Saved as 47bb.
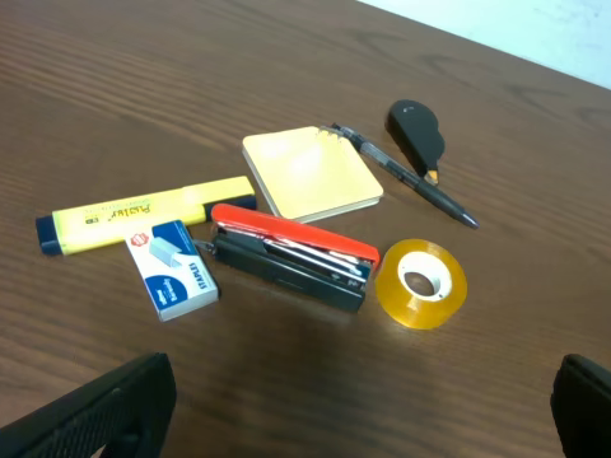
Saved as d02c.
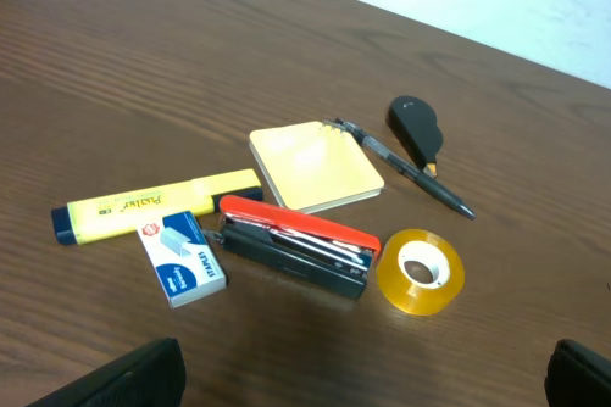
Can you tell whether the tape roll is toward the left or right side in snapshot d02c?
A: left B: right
B

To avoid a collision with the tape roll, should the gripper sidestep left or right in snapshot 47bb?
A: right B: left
B

